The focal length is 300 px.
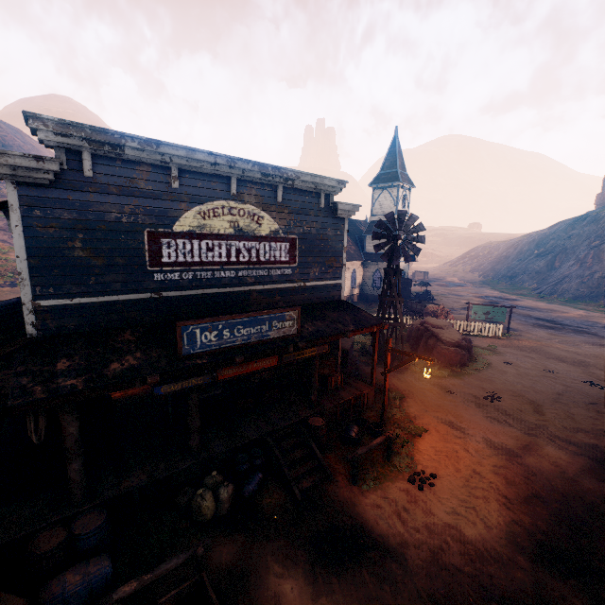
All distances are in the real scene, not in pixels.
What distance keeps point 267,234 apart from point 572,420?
13.8 metres

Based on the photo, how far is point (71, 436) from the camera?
6.03 metres

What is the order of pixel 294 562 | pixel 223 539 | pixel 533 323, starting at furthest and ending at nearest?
1. pixel 533 323
2. pixel 223 539
3. pixel 294 562

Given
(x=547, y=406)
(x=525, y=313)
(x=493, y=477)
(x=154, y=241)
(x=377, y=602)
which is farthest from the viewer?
(x=525, y=313)

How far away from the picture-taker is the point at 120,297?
7.78 meters

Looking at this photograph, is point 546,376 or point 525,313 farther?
point 525,313

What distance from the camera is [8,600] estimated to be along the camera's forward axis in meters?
4.79

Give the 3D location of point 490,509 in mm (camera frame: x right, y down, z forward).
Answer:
(4788, 5295, 7719)

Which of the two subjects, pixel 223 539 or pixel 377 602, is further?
pixel 223 539

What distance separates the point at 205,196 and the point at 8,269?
3221 centimetres

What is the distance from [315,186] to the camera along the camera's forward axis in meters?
10.8

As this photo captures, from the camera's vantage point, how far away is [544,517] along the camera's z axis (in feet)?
24.7

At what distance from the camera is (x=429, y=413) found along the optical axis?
12.1m

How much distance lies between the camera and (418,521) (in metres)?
7.34

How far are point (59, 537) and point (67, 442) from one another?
5.55ft

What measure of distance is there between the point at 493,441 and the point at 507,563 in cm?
472

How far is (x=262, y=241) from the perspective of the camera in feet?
33.1

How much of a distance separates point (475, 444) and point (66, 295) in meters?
12.9

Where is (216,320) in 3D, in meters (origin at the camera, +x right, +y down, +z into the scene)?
(-2.11, 0.45, 7.37)

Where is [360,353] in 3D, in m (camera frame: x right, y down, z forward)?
(3.73, 3.24, 19.39)

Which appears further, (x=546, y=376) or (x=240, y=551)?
(x=546, y=376)

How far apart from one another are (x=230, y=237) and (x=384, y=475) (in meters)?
8.42

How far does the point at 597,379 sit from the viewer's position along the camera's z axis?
51.9 ft
